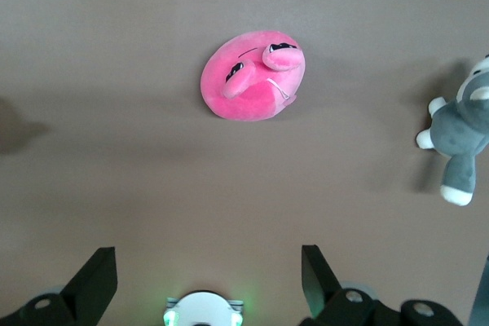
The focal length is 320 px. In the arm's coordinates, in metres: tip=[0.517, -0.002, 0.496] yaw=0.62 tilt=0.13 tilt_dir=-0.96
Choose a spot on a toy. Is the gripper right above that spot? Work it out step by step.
Toy: pixel (253, 77)
Where the gripper would land: (221, 111)
Offset right in the picture: about 0.053 m
Offset up in the picture: about 0.065 m
Picture right, in the arm's axes = (cos(yaw), sin(yaw)) = (cos(0.62), sin(0.62)) = (0.814, 0.581)
Picture up, in the arm's axes = (-sin(yaw), cos(yaw)) = (-0.581, 0.814)
Move = offset right * picture right + offset up * picture up = 0.053 * (0.814, 0.581) + 0.065 * (-0.581, 0.814) = (0.005, 0.084) m
Target = tip + move = (0.517, -0.002) + (0.005, 0.084) = (0.522, 0.082) m
Distance to move = sqrt(0.005^2 + 0.084^2) = 0.084 m
Lined up (within 0.02 m)? 0.084 >= 0.02, so no
